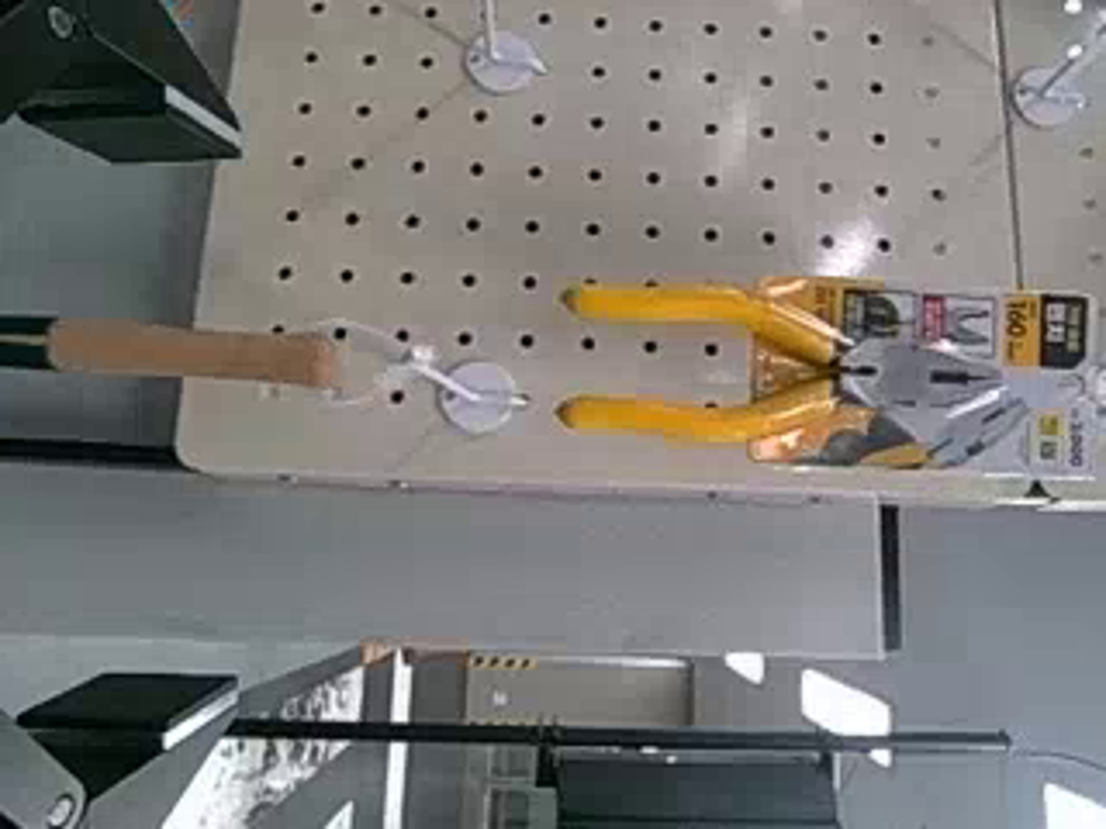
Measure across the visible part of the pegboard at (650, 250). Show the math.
Real size ~ 39.1 cm
Endpoints: (209, 250), (1010, 250)
Size in pixels = 1010 - 209 = 801 px
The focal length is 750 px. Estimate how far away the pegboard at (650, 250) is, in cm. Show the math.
Depth = focal length * real size / size in pixels = 750 * 39.1 / 801 = 36.6 cm
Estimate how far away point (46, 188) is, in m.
0.385
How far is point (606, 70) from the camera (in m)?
0.381
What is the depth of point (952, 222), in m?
0.373
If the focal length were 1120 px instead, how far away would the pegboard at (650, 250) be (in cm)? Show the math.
Depth = focal length * real size / size in pixels = 1120 * 39.1 / 801 = 54.7 cm
